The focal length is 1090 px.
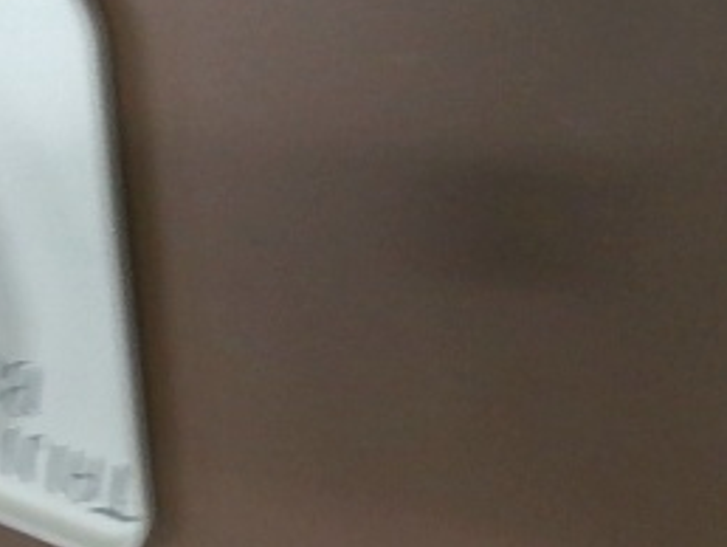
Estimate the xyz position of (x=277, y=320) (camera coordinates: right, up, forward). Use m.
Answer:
(-0.031, -0.017, 0.395)

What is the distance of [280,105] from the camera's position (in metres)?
0.36

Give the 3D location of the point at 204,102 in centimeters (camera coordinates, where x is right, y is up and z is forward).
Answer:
(-5.5, 5.9, 37.6)

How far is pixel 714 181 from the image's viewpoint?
0.30 meters

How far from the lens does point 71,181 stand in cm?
41.7

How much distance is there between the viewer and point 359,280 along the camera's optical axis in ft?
1.22

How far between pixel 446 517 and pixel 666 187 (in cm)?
14.9

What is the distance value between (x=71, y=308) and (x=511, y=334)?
192 mm

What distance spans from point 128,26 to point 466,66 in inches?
5.04

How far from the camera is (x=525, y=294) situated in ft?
1.12

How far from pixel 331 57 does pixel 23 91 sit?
0.14 m

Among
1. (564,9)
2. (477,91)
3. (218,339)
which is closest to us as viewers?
(564,9)

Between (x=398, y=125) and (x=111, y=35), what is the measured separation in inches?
4.55

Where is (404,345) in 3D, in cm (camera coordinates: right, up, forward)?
(1.4, -2.4, 37.2)

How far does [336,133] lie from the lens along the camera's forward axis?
0.35 m

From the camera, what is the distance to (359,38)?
1.107 feet

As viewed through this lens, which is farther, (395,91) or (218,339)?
(218,339)

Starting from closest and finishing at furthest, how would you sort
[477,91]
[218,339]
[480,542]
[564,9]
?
[564,9] → [477,91] → [480,542] → [218,339]

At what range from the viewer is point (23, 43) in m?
0.40

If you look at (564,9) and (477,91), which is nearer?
(564,9)

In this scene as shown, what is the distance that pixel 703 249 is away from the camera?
309mm

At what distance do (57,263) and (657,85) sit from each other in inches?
9.90
